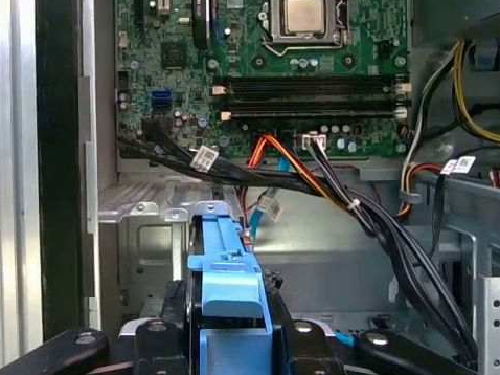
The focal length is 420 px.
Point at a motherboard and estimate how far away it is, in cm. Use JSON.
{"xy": [264, 20], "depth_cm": 34.5}
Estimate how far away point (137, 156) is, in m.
0.350
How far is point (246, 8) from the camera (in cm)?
34.6
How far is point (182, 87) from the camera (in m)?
0.348
